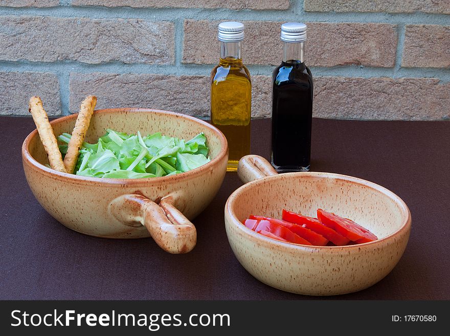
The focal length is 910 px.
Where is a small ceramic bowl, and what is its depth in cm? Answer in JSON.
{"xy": [129, 196], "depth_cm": 75.7}
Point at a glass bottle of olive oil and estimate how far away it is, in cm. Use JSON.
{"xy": [232, 94], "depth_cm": 92.7}
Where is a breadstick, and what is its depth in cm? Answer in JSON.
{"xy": [79, 132], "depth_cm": 86.3}
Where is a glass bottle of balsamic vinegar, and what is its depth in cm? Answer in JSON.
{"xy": [292, 104], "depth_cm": 91.6}
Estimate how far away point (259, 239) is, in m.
0.707
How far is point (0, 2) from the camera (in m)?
1.131
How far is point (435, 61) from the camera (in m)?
1.144
